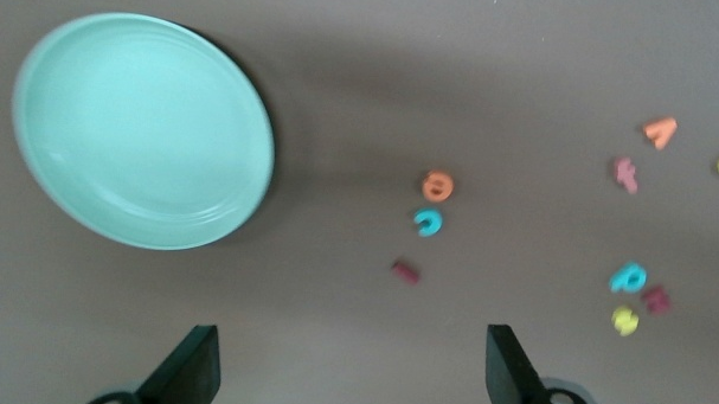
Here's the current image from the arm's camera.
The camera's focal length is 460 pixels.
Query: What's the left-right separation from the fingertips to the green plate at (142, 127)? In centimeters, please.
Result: 19.0 left
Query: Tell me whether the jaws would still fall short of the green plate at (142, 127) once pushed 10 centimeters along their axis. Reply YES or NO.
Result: YES
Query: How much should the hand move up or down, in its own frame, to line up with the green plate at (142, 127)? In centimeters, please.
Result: 7.2 up
